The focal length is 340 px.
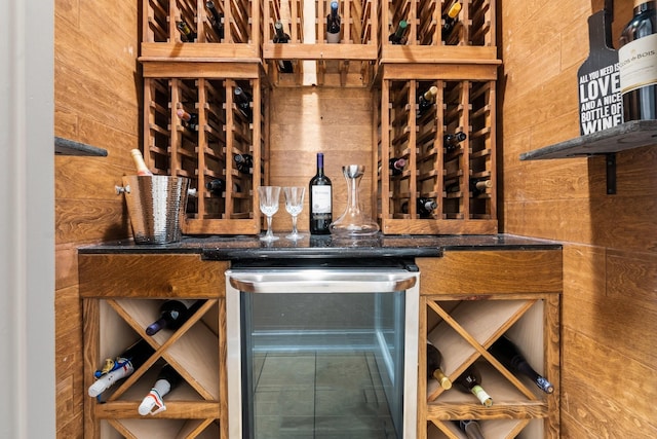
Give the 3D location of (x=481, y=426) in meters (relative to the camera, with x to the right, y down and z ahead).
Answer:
(0.46, 0.62, 1.02)

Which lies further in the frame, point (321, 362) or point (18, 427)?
point (321, 362)

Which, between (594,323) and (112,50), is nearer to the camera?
(594,323)

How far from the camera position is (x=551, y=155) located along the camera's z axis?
82cm

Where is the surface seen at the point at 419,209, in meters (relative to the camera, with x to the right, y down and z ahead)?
(0.35, -0.04, 1.33)

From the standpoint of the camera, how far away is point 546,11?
1020 mm

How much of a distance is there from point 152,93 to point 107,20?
0.81ft

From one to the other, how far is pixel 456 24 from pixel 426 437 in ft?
4.61

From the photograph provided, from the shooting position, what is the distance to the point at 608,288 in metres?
0.80

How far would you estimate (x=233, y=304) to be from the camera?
90cm

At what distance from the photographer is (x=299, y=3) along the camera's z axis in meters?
1.40

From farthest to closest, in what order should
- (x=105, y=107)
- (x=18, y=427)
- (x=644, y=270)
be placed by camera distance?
(x=105, y=107)
(x=644, y=270)
(x=18, y=427)

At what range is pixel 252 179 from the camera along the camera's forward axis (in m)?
1.33

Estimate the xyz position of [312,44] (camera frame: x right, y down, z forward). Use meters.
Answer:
(-0.06, -0.63, 1.25)

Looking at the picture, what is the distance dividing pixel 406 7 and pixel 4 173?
1.37 m

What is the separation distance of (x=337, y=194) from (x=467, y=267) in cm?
72

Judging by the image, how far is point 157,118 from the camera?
4.38ft

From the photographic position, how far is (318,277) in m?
0.86

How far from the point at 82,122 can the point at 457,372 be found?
1.24 metres

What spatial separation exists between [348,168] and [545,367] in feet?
2.88

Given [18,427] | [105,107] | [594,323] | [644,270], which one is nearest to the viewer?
[18,427]

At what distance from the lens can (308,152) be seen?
1499mm

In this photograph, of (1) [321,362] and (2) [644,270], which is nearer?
(2) [644,270]
